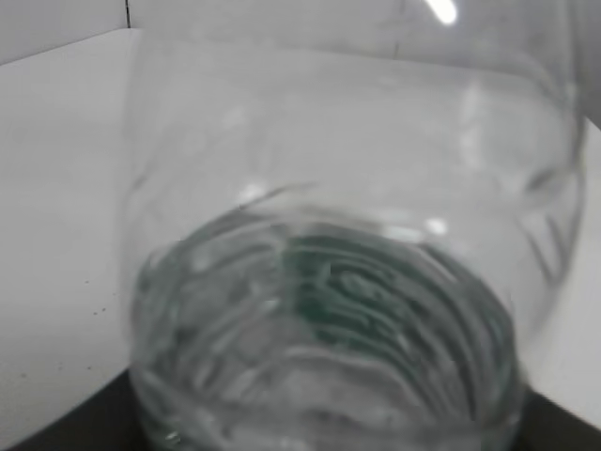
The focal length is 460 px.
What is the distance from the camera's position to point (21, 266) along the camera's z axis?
20.3 cm

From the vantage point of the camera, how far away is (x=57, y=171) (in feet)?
0.928

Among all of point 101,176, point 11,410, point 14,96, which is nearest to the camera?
point 11,410

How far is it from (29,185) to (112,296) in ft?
0.378

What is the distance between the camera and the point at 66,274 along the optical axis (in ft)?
0.660

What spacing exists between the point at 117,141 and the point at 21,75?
185 mm

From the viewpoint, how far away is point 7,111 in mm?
359

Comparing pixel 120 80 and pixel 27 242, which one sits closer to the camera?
pixel 27 242

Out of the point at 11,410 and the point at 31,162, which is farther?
the point at 31,162

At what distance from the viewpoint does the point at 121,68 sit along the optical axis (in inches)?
19.32

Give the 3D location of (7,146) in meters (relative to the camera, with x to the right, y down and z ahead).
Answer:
(-0.192, -0.042, 0.306)

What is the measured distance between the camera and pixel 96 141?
1.073 ft

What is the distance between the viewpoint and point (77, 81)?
44.0 cm

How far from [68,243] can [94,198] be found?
0.045m

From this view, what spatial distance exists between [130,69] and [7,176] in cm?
25.4

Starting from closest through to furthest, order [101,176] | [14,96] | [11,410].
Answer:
1. [11,410]
2. [101,176]
3. [14,96]

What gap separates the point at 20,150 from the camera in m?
0.302

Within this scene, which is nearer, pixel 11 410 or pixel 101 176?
pixel 11 410

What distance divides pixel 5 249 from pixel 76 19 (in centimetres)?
47.1

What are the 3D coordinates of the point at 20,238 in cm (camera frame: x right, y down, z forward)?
(-13.3, 1.3, 22.1)

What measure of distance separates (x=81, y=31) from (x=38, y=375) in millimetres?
555

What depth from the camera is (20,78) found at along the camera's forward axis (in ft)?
1.403

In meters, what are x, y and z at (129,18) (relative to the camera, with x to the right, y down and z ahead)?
(-0.250, -0.279, 0.679)
